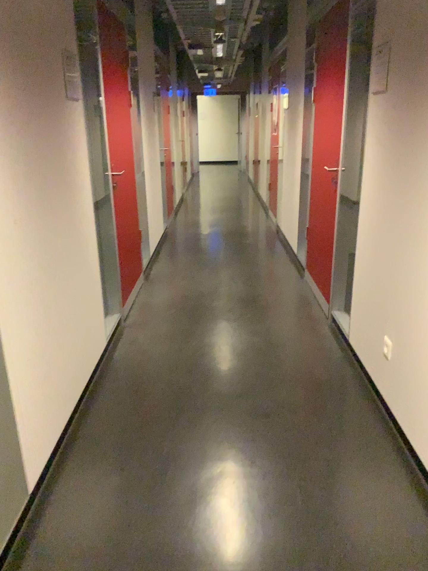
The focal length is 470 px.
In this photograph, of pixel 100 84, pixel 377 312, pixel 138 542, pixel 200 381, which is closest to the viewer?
pixel 138 542

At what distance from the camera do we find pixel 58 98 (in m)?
2.10

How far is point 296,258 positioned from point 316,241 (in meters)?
0.82

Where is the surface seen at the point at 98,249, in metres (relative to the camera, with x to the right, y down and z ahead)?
(-0.70, -0.18, 2.87)

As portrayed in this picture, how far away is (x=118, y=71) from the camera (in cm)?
339

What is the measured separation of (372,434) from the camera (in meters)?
2.17

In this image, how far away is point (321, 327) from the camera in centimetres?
328

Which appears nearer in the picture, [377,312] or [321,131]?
[377,312]

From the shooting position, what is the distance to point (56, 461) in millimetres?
2018

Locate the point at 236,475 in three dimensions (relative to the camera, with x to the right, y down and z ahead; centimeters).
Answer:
(9, 80, 193)

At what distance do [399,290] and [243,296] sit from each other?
194 cm

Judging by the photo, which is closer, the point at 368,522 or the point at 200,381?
the point at 368,522

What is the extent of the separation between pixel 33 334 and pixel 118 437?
70cm

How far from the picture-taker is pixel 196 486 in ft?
6.16

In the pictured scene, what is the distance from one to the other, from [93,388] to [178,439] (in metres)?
0.67

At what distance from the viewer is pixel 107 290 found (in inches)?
122

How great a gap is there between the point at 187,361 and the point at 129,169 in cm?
163

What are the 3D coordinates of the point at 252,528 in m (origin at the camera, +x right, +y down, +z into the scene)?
(0.14, 0.88, 1.68)

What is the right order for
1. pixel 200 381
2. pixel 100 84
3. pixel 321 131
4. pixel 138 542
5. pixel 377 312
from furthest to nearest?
pixel 321 131
pixel 100 84
pixel 200 381
pixel 377 312
pixel 138 542

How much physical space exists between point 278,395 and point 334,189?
5.31ft

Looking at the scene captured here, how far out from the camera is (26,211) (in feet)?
5.68

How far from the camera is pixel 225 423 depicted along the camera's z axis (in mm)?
2273

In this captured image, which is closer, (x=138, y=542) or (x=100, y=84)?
(x=138, y=542)
